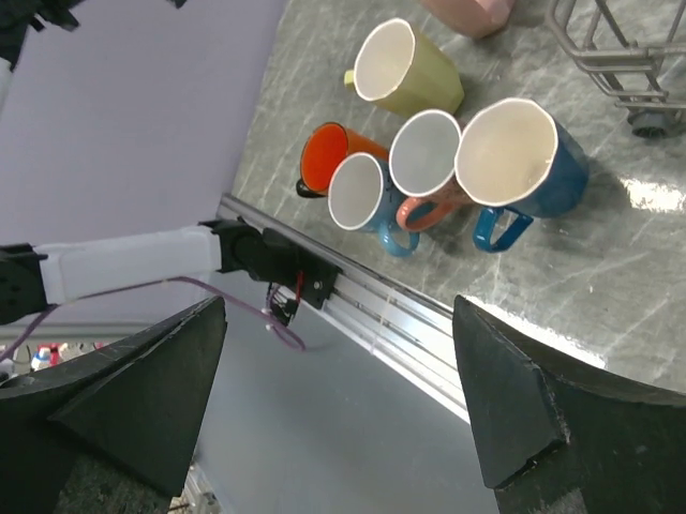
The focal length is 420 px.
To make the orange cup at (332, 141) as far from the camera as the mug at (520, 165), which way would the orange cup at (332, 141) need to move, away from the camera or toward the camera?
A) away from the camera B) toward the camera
B
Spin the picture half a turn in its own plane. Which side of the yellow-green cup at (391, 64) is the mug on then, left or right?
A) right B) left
B
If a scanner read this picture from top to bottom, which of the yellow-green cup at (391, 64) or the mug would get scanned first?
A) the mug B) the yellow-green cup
B
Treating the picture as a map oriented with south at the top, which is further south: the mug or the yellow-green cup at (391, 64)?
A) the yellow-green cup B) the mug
A
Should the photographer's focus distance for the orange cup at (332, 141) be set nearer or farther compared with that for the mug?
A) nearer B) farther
B
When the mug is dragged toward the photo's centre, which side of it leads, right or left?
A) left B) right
A
